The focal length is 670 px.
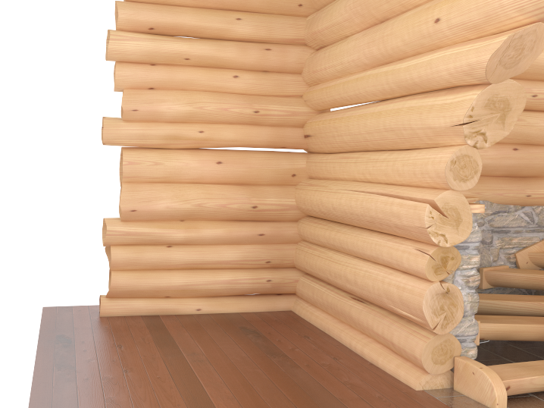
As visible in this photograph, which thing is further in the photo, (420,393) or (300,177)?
(300,177)

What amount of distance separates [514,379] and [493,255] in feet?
6.99

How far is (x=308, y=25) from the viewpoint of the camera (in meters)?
8.03

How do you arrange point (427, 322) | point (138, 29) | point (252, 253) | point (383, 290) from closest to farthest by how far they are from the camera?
point (427, 322), point (383, 290), point (138, 29), point (252, 253)

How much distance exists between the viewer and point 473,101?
501 cm

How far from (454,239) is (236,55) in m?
3.69

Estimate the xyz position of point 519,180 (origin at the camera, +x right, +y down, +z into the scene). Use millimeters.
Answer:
(2611, -254, 7177)

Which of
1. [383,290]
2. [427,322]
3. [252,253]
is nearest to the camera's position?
[427,322]

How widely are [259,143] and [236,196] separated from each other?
0.73 meters

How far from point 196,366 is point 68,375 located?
109 cm

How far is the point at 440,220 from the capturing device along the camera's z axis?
17.7ft

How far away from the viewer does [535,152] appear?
7.10 metres

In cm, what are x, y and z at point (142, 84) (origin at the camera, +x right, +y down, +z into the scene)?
(-150, -138, 770)

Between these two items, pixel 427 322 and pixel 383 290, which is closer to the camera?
pixel 427 322

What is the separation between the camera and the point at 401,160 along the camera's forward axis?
6054mm

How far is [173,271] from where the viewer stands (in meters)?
8.00

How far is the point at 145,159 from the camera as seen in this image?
7798mm

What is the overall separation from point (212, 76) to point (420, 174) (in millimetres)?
3216

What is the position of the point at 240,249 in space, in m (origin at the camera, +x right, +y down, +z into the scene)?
(-0.38, 0.56, 8.20)

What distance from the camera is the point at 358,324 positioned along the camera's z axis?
667 cm

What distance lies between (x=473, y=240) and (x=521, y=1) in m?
2.03

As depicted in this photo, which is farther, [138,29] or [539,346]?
[138,29]

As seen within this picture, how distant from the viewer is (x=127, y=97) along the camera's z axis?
763 centimetres
